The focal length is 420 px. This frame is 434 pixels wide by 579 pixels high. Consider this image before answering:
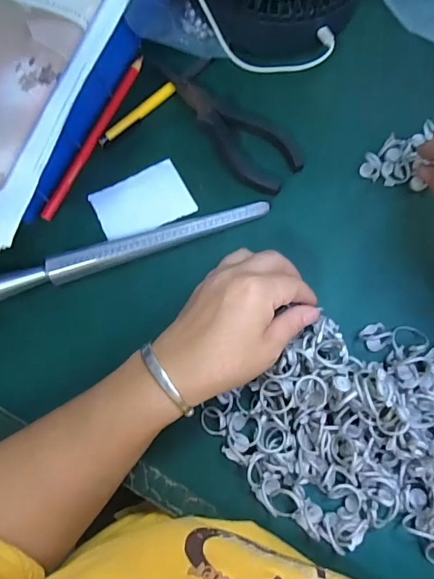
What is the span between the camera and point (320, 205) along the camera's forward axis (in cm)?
34.6

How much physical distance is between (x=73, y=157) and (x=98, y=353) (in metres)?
0.17

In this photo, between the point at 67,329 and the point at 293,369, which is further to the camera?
the point at 67,329

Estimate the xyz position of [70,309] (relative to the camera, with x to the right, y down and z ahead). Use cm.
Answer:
(-12.2, 1.6, 34.6)

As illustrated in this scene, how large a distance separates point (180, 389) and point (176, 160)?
20.5 cm

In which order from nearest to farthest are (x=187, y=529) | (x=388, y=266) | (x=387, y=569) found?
(x=187, y=529) < (x=387, y=569) < (x=388, y=266)

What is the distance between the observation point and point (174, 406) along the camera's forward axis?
0.25 metres

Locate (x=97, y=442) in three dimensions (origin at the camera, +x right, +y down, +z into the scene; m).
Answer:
(-0.070, 0.090, 0.245)

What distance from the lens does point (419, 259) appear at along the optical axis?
346 mm

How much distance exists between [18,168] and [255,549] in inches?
10.32

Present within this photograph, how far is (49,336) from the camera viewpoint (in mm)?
346

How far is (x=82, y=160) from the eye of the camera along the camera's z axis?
1.175ft

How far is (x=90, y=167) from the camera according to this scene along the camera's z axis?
1.178ft

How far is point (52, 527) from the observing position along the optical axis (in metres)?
0.24

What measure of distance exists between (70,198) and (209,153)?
12.4cm

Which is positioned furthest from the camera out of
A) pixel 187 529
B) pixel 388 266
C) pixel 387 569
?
pixel 388 266

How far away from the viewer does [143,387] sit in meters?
0.25

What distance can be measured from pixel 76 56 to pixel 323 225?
0.715 feet

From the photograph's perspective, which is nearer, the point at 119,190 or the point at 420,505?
the point at 420,505

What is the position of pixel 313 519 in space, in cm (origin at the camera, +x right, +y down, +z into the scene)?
(6.8, 16.1, 29.2)

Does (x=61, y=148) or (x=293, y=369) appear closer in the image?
(x=293, y=369)

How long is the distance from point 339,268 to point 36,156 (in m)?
0.24

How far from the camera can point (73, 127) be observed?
1.147ft
